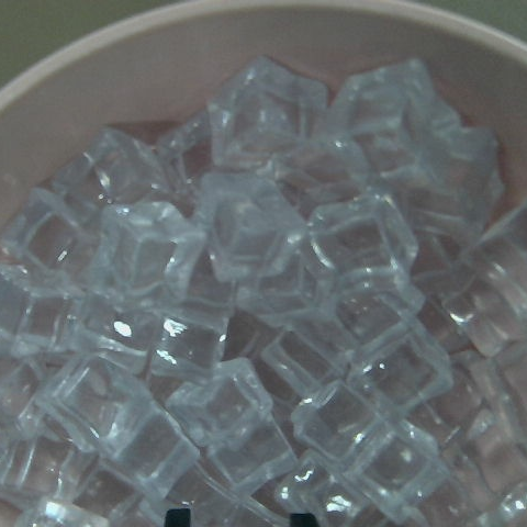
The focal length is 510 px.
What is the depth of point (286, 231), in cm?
15.2
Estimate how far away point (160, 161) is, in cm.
15.6
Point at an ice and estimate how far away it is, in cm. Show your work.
Location: (249, 131)
Opposite edges: (212, 155), (305, 78)
Size in pixels = sqrt((305 - 212)**2 + (155 - 78)**2) = 121 px
Physical size ~ 3.5 cm
Distance from the camera = focal length * physical size / size in pixels = 510 * 3.5 / 121 = 14.8 cm
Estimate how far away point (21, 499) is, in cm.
14.3
